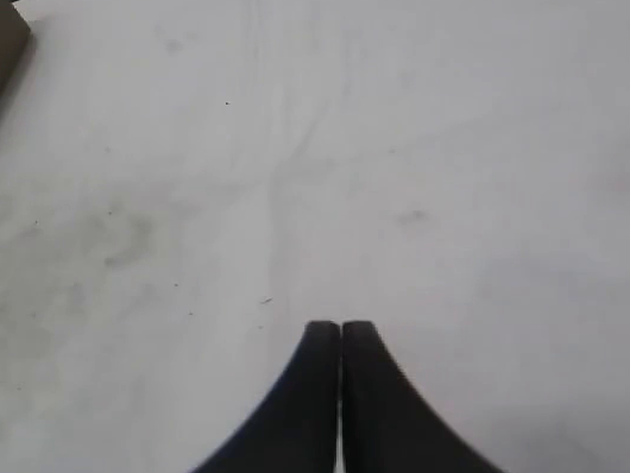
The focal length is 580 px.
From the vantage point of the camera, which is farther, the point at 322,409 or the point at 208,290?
the point at 208,290

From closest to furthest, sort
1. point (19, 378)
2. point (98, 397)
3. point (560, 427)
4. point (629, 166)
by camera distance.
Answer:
point (560, 427) → point (629, 166) → point (98, 397) → point (19, 378)

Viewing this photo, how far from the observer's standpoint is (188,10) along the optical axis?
403 mm

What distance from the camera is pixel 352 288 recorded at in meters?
0.232

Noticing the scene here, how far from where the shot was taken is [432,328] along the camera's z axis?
21.1cm

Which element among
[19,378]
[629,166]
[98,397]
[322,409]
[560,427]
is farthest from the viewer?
[19,378]

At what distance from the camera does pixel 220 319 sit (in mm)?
247

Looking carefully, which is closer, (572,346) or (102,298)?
(572,346)

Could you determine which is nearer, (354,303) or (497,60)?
(354,303)

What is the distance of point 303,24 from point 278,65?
35 millimetres

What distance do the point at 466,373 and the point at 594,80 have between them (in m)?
0.142

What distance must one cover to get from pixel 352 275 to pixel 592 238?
0.297 feet

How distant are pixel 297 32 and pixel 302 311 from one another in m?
0.187

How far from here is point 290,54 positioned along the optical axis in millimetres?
334

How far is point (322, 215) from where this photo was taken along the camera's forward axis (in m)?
0.258

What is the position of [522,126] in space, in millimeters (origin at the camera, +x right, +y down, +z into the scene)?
(89, -47, 246)

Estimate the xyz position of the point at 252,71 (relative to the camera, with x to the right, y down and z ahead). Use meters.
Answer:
(-0.036, -0.096, 0.338)

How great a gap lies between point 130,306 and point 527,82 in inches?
8.10

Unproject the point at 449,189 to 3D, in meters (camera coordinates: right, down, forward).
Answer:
(0.057, -0.020, 0.241)

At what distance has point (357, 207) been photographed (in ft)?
0.833

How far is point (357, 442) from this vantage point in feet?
0.290

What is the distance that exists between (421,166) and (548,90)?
0.215 ft

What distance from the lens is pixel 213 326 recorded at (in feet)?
0.808
